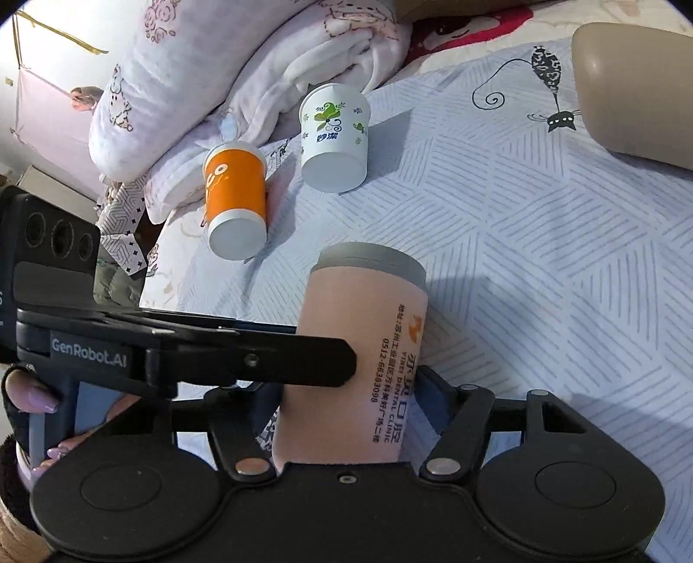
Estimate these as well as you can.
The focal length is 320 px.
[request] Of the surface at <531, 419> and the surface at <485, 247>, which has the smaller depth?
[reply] surface at <531, 419>
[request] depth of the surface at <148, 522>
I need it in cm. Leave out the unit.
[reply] 3.6
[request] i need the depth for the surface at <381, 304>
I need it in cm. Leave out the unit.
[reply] 11.4
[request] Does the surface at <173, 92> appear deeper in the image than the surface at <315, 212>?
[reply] Yes.
